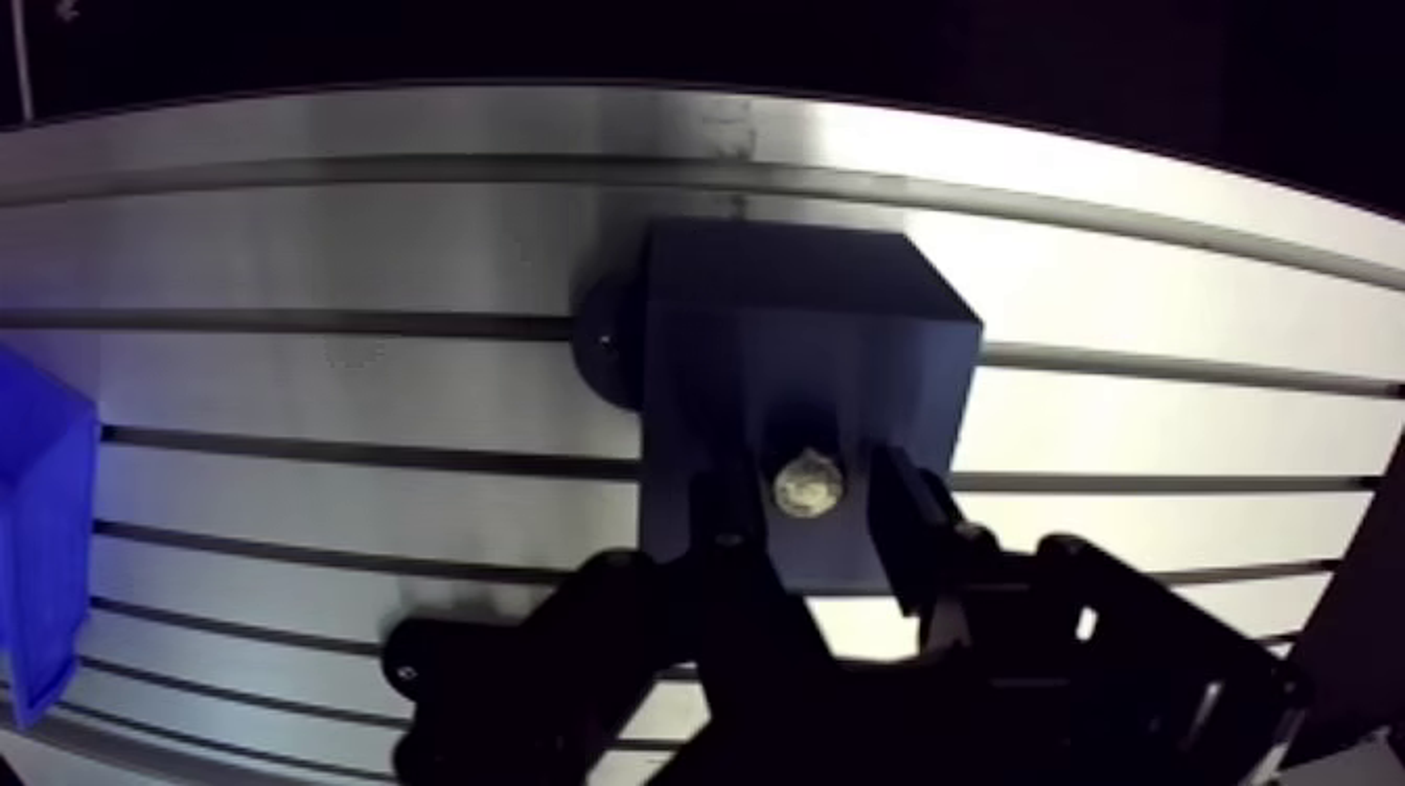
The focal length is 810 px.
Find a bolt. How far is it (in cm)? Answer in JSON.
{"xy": [808, 488], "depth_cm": 17.4}
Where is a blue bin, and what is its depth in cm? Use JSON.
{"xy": [47, 412], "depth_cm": 23.7}
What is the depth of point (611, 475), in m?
0.271
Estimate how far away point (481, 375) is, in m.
0.251
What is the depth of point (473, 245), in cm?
23.0
